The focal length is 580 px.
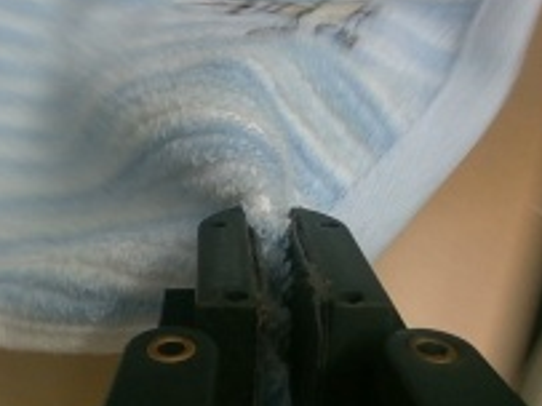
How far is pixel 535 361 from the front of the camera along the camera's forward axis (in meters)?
0.304

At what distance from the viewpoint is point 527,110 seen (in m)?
0.344

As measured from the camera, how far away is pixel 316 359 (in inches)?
3.13

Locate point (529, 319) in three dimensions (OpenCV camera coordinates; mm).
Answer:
(136, 62, 318)

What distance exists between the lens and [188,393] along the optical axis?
0.063 meters

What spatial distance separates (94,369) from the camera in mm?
220

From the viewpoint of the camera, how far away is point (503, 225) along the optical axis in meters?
0.301

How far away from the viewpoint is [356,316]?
0.079m

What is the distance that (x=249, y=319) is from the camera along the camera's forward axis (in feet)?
0.262

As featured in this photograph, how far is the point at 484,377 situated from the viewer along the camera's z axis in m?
0.068
